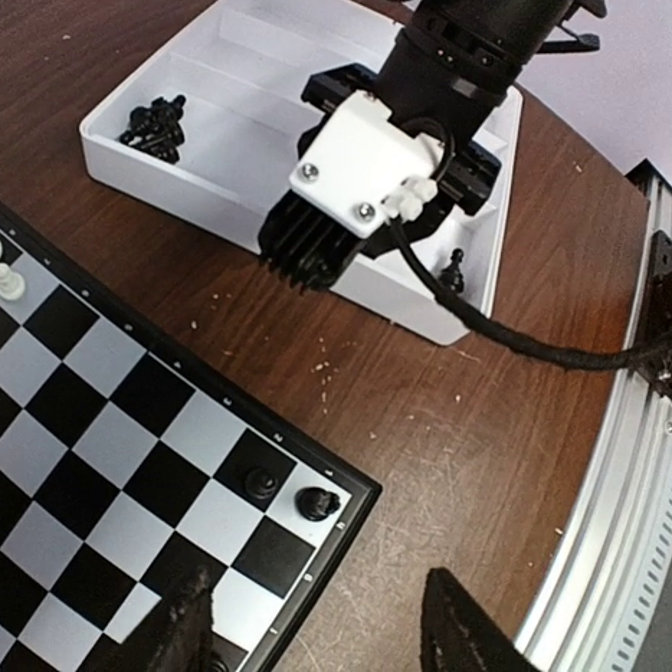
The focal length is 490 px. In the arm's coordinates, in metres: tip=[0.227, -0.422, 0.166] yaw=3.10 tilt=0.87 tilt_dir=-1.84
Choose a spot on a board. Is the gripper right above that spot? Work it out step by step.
Board: pixel (52, 491)
Going straight down, the gripper lands at: (243, 562)
Error right in the picture ≈ -0.095 m
Error up in the picture ≈ 0.025 m
Picture right, in the arm's axes = (cos(yaw), sin(yaw)) = (cos(3.10), sin(3.10)) = (-0.999, 0.042)
Picture up, in the arm's axes = (-sin(yaw), cos(yaw)) = (-0.042, -0.999)
Move = error right · picture right + error up · picture up = -0.095 · (-0.999, 0.042) + 0.025 · (-0.042, -0.999) = (0.094, -0.029) m
New position = tip + move = (0.227, -0.422) + (0.094, -0.029) = (0.321, -0.451) m
Length of the move = √(0.094² + (-0.029)²) = 0.098 m
Lined up (within 0.02 m)? 0.098 ≥ 0.02, so no
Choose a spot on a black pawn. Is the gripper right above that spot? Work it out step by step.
Black pawn: pixel (318, 502)
Going straight down, the gripper lands at: (243, 562)
Error right in the picture ≈ 0.033 m
Error up in the picture ≈ 0.029 m
Picture right, in the arm's axes = (cos(yaw), sin(yaw)) = (cos(3.10), sin(3.10)) = (-0.999, 0.042)
Picture up, in the arm's axes = (-sin(yaw), cos(yaw)) = (-0.042, -0.999)
Move = error right · picture right + error up · picture up = 0.033 · (-0.999, 0.042) + 0.029 · (-0.042, -0.999) = (-0.034, -0.028) m
New position = tip + move = (0.227, -0.422) + (-0.034, -0.028) = (0.193, -0.450) m
Length of the move = √((-0.034)² + (-0.028)²) = 0.044 m
Lined up (within 0.02 m)? 0.044 ≥ 0.02, so no
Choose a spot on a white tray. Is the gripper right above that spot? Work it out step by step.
White tray: pixel (245, 56)
Going straight down, the gripper lands at: (243, 562)
Error right in the picture ≈ -0.027 m
Error up in the picture ≈ 0.362 m
Picture right, in the arm's axes = (cos(yaw), sin(yaw)) = (cos(3.10), sin(3.10)) = (-0.999, 0.042)
Picture up, in the arm's axes = (-sin(yaw), cos(yaw)) = (-0.042, -0.999)
Move = error right · picture right + error up · picture up = -0.027 · (-0.999, 0.042) + 0.362 · (-0.042, -0.999) = (0.012, -0.363) m
New position = tip + move = (0.227, -0.422) + (0.012, -0.363) = (0.239, -0.785) m
Length of the move = √(0.012² + (-0.363)²) = 0.363 m
Lined up (within 0.02 m)? 0.363 ≥ 0.02, so no
